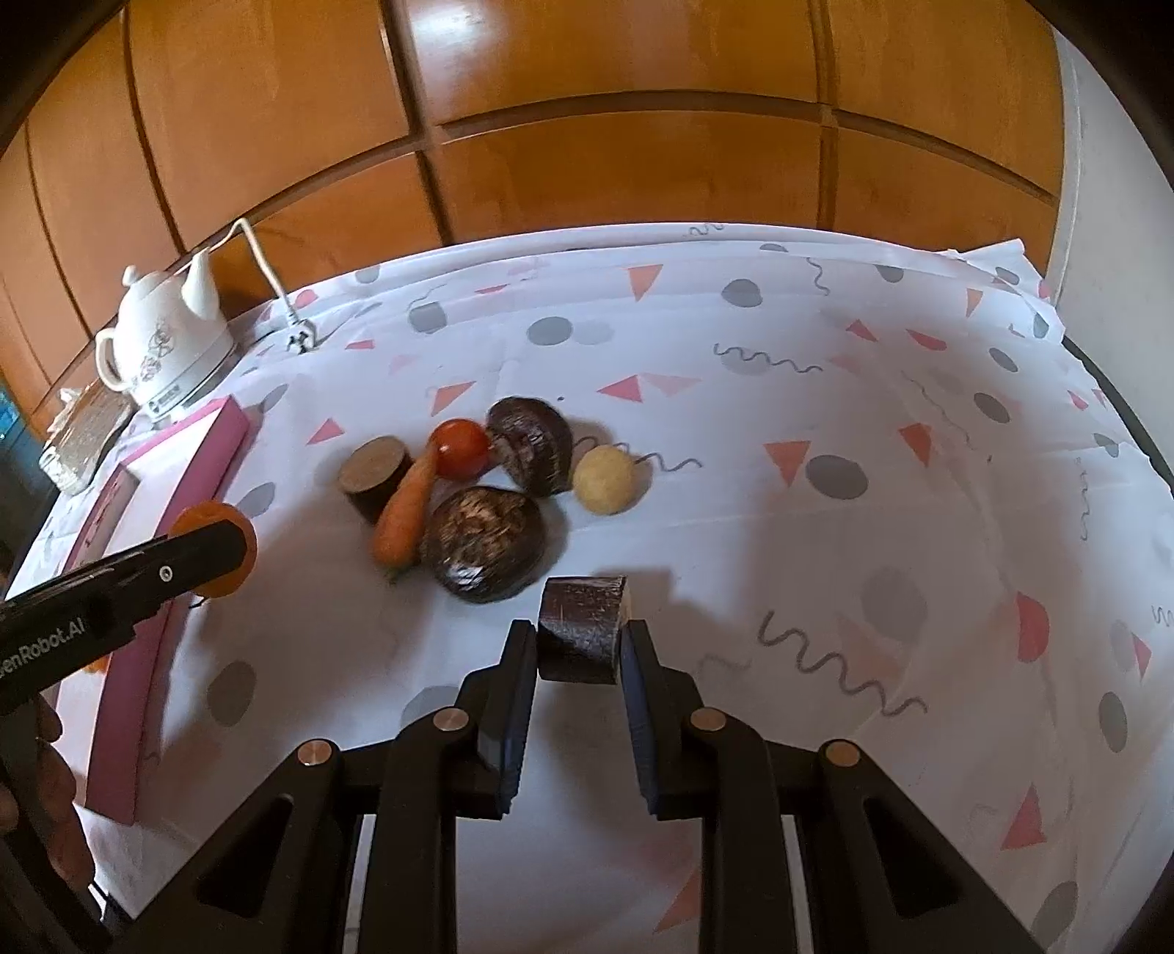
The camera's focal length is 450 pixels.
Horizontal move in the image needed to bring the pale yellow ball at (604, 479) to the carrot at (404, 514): left.
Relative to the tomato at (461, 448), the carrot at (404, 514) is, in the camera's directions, 1.7 centimetres to the left, 2.9 centimetres down and 2.3 centimetres back.
